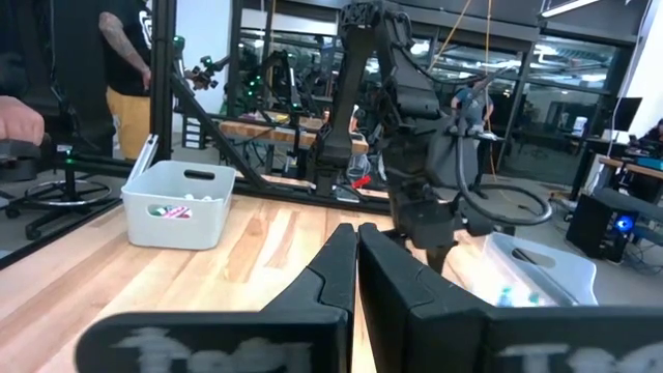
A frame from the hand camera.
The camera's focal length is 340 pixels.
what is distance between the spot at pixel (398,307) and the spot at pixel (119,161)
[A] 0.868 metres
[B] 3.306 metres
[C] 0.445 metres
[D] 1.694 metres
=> [A]
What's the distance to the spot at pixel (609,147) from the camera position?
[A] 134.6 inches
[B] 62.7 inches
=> [A]
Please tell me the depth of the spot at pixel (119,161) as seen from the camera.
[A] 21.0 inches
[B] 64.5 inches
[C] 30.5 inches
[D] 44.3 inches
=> [C]
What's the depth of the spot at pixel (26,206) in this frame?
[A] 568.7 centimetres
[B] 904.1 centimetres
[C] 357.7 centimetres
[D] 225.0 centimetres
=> [D]
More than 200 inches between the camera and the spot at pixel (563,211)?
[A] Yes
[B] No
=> [B]
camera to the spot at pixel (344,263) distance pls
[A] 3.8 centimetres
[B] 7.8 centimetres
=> [B]
